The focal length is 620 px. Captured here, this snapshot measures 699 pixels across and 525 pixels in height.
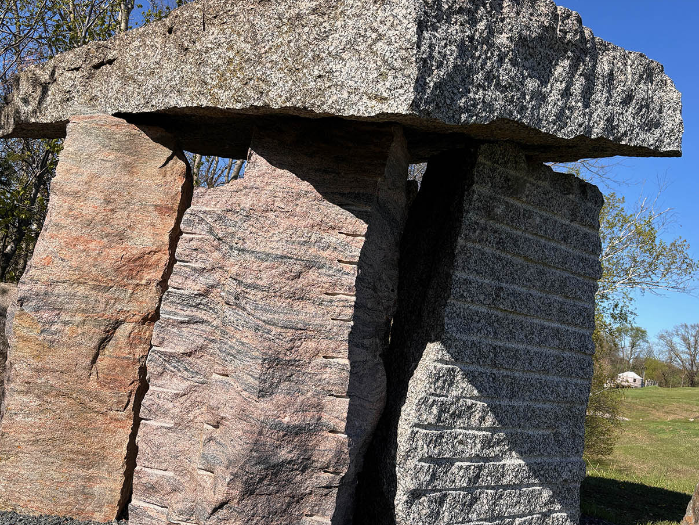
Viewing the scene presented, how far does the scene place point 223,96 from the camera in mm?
3302

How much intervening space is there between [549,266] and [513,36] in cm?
170

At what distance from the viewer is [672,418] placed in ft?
73.1

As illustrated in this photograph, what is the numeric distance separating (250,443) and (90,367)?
1458 mm

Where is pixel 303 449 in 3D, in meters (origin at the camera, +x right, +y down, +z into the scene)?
(-0.23, 0.92, 3.05)

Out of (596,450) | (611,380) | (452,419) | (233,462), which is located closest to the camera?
(233,462)

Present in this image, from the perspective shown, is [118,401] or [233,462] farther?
[118,401]

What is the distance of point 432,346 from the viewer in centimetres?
362

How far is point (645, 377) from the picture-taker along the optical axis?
45058mm

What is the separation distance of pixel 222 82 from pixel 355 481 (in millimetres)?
2285

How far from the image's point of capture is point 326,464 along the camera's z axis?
3072mm

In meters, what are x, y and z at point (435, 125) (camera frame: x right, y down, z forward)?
(0.43, -0.69, 3.13)

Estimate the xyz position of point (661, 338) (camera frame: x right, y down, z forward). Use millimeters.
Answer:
(22782, 5527, 45550)

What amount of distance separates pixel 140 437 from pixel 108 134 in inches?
76.0

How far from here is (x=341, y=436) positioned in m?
3.09

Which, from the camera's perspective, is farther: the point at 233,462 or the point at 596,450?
the point at 596,450

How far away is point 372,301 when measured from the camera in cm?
342

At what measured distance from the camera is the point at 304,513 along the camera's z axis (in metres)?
3.07

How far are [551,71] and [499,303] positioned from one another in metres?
1.41

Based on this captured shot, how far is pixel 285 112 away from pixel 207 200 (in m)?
0.68

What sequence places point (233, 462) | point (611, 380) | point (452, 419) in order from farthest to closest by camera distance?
point (611, 380), point (452, 419), point (233, 462)

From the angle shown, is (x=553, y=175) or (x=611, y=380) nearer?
(x=553, y=175)

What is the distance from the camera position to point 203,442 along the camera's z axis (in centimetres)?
313
